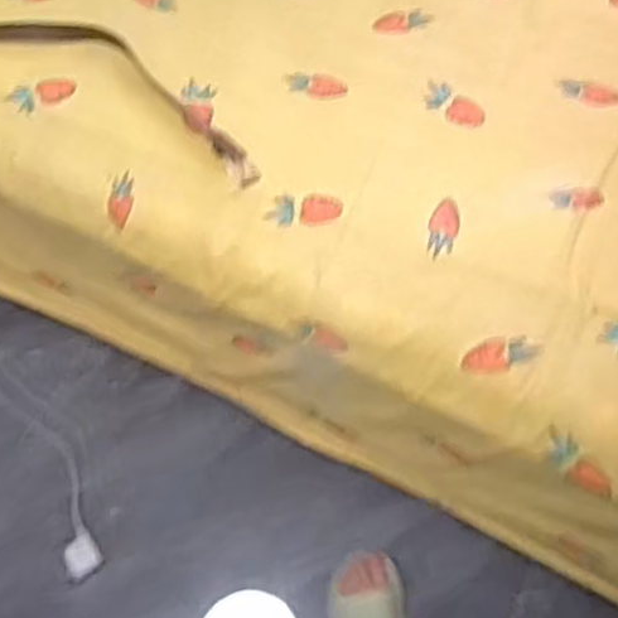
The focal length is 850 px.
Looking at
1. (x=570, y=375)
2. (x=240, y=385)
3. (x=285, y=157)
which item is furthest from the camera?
(x=240, y=385)

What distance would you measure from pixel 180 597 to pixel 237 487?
0.18m

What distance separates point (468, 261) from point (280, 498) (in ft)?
2.06

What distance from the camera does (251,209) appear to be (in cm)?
105.0

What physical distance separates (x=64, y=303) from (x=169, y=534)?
0.41m

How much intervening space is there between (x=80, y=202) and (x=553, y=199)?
0.60 m

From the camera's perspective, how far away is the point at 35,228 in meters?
1.18

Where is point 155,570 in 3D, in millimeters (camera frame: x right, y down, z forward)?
(-240, 398, 1415)

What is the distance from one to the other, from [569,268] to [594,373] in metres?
0.13

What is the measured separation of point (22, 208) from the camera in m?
1.14

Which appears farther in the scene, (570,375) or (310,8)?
(310,8)

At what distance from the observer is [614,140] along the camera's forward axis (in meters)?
1.07

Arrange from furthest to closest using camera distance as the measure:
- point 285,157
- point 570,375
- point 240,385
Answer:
point 240,385, point 285,157, point 570,375

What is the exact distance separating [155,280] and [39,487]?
0.47 m

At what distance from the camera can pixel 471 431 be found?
1006 millimetres

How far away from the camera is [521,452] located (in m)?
0.99

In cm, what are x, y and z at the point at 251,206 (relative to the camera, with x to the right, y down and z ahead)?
(-7.2, -13.1, 105.2)

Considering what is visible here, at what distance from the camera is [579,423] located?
960mm

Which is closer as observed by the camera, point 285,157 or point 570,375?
point 570,375

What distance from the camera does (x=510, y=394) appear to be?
3.193 feet

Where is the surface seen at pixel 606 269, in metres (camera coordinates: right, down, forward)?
(0.350, -0.050, 0.999)

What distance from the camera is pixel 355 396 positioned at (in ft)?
3.56
